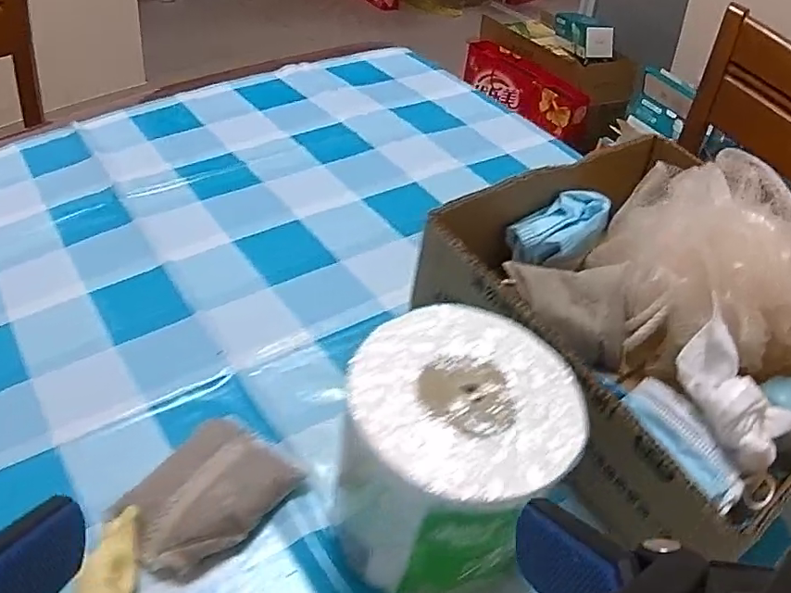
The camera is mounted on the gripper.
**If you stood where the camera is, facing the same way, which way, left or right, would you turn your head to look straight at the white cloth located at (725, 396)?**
right

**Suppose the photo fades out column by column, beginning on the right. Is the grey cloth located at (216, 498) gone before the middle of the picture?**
no

